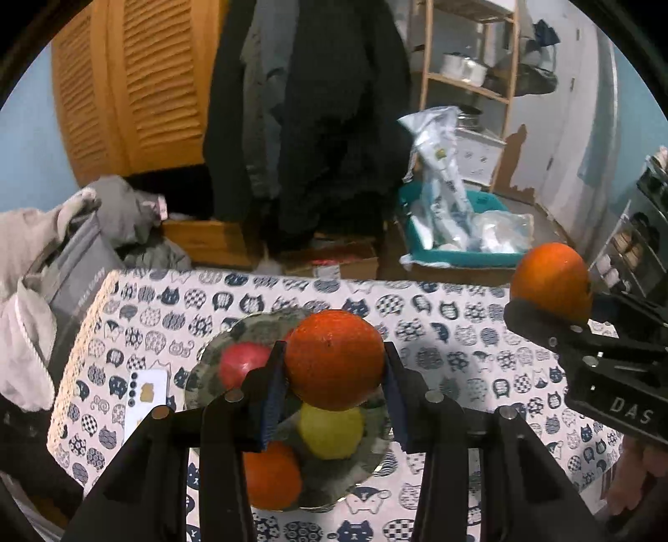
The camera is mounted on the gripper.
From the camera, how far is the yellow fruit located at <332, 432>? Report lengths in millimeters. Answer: Close to 217mm.
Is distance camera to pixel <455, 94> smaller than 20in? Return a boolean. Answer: false
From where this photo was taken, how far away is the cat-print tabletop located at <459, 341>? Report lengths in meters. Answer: Around 0.34m.
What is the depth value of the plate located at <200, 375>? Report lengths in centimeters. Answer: That's 28cm.
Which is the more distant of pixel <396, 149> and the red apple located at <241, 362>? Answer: pixel <396, 149>
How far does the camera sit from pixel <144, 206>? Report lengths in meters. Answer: I'd estimate 0.60m.
